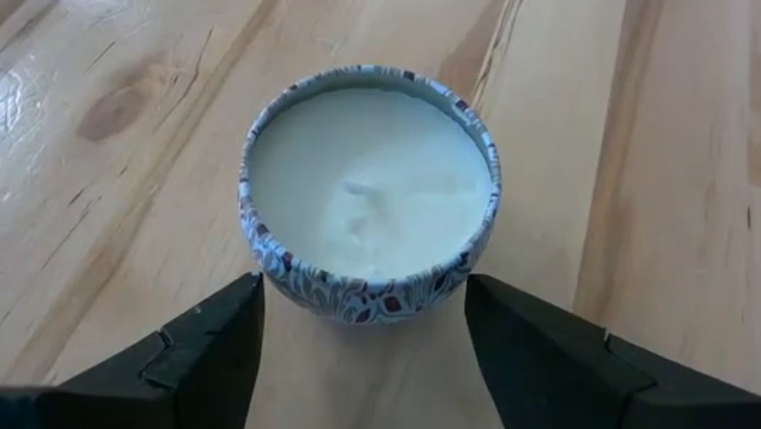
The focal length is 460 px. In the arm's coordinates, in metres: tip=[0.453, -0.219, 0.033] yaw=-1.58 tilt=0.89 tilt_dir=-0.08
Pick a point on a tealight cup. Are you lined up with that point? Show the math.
Tealight cup: at (371, 187)
Where the gripper would land if lowered vertically: (364, 301)
Offset right in the image ≈ 0.001 m
Offset up in the image ≈ 0.024 m
Image right, in the arm's axes = (cos(yaw), sin(yaw)) = (cos(-1.58), sin(-1.58)) = (-0.009, -1.000)
Image up, in the arm's axes = (-sin(yaw), cos(yaw)) = (1.000, -0.009)
Move = offset right × image right + offset up × image up = 0.001 × (-0.009, -1.000) + 0.024 × (1.000, -0.009) = (0.024, -0.001) m
Target = tip + move = (0.453, -0.219) + (0.024, -0.001) = (0.477, -0.220) m
Length of the move = √(0.024² + (-0.001)²) = 0.024 m
Lined up (within 0.02 m)? 0.024 ≥ 0.02, so no
